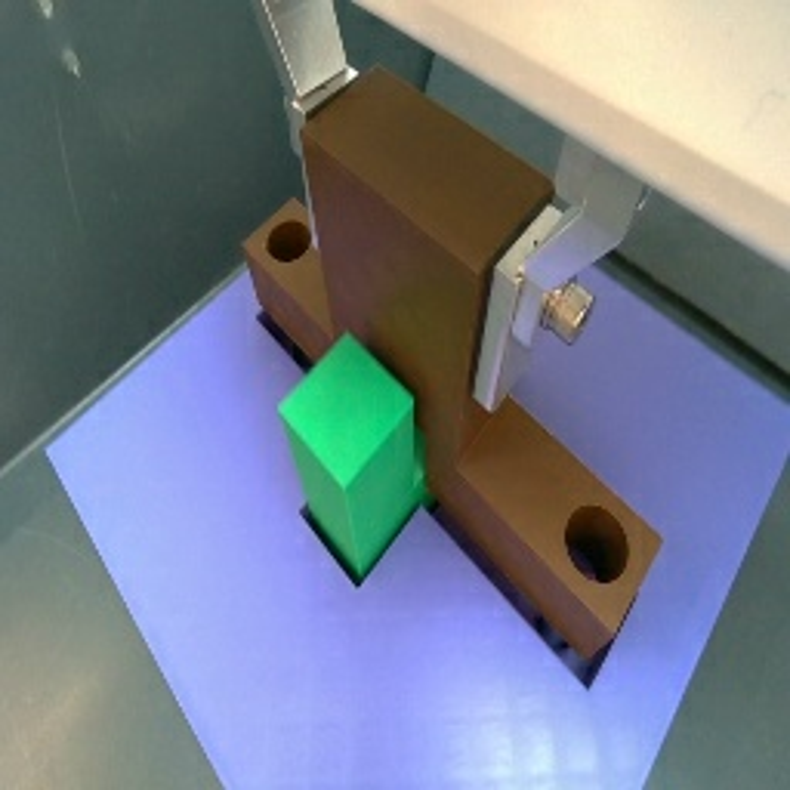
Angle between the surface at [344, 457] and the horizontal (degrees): 2
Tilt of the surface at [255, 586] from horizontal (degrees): 1
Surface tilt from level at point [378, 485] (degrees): 89
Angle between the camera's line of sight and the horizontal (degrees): 56
